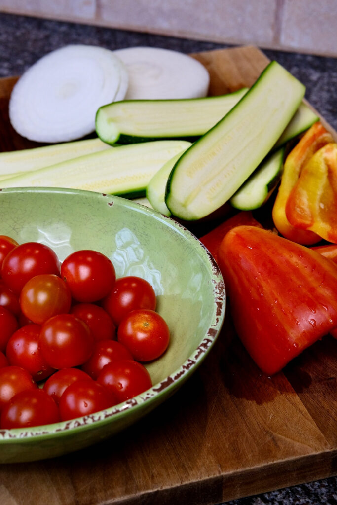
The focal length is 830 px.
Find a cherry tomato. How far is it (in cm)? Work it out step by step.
Position in the image: (84, 399)
Opposite edges: (59, 405), (111, 393)
Size in pixels = √((111 − 59)² + (405 − 393)²) = 53 px
True size ≈ 2.5 cm
Distance = focal length × true size ÷ size in pixels = 830 × 2.5 ÷ 53 = 39.2 cm
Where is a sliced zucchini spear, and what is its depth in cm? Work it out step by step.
Position in the image: (233, 146)
Opposite edges: (174, 214), (294, 78)
Size in pixels = √((294 − 174)² + (214 − 78)²) = 181 px
True size ≈ 12.1 cm
Distance = focal length × true size ÷ size in pixels = 830 × 12.1 ÷ 181 = 55.5 cm
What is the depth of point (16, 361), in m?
0.42
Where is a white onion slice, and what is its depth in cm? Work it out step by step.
Position in the image: (65, 92)
Opposite edges: (13, 127), (119, 59)
Size in pixels = √((119 − 13)² + (127 − 59)²) = 126 px
True size ≈ 9.6 cm
Distance = focal length × true size ÷ size in pixels = 830 × 9.6 ÷ 126 = 63.2 cm
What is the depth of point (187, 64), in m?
0.68
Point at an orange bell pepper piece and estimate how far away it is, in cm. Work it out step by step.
Position in the image: (291, 179)
Opposite edges: (286, 237), (315, 123)
Size in pixels = √((315 − 286)² + (237 − 123)²) = 118 px
True size ≈ 7.9 cm
Distance = focal length × true size ÷ size in pixels = 830 × 7.9 ÷ 118 = 55.6 cm
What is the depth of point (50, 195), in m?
0.49
